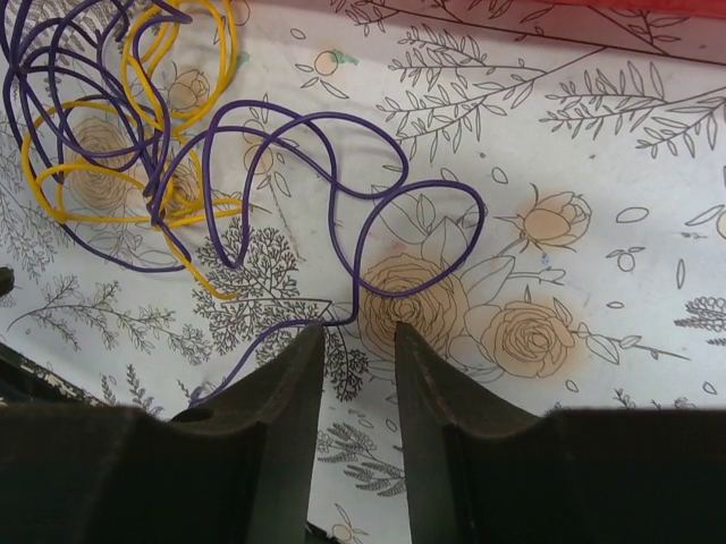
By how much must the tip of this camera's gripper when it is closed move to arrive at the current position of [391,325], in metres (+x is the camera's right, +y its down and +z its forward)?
(0.012, -0.002, 0.012)

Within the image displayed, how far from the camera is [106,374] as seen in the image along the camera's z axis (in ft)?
0.707

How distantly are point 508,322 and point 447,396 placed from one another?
6.9cm

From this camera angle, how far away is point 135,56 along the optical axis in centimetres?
16.6

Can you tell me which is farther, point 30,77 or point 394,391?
point 30,77

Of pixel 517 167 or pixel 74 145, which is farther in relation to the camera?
pixel 74 145

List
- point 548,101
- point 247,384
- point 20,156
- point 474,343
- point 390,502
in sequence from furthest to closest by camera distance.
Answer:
point 20,156, point 390,502, point 474,343, point 548,101, point 247,384

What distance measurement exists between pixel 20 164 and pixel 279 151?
0.138m

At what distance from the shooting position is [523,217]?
13.9cm

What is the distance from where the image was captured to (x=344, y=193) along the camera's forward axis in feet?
0.515

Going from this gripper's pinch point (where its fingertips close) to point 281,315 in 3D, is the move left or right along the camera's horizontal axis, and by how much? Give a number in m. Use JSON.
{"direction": "left", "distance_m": 0.031}

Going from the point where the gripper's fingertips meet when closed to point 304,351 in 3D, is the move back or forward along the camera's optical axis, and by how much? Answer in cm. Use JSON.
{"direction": "back", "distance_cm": 3.6}

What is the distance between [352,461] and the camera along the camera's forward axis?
0.178 meters

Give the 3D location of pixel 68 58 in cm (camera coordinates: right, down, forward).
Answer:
(-12.4, -9.2, 18.6)

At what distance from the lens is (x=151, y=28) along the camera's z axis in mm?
169

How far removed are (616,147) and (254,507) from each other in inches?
5.11

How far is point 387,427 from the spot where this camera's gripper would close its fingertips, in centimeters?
4.5

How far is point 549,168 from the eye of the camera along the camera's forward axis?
0.134 metres

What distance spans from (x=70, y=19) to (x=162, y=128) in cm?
6.9

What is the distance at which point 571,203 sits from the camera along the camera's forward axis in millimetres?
134

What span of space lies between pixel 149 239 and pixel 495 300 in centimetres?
14.4

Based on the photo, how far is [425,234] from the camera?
0.150 metres

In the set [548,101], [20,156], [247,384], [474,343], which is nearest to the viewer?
[247,384]

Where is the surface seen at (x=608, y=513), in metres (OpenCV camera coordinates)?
(0.016, 0.016, 0.029)

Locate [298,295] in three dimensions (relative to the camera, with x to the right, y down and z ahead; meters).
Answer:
(-0.025, 0.007, 0.171)

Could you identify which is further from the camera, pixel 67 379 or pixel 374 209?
pixel 67 379

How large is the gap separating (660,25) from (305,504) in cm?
15.1
